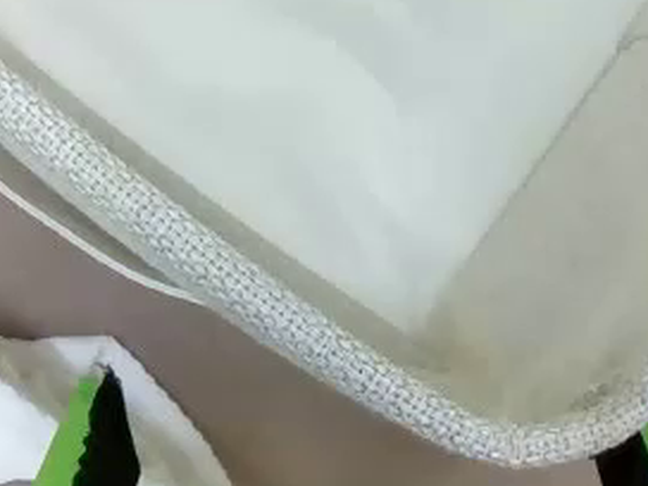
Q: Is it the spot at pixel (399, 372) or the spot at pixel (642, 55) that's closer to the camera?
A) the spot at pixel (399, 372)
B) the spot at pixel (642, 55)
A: A
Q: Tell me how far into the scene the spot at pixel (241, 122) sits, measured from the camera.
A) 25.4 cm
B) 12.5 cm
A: A
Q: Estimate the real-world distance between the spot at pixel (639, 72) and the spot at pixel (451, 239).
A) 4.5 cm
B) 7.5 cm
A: B
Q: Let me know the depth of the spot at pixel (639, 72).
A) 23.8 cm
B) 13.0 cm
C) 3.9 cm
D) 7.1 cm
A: A
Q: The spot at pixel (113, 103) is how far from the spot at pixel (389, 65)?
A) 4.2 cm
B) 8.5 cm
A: B
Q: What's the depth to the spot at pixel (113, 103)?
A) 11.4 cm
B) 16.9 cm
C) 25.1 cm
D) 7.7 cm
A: C
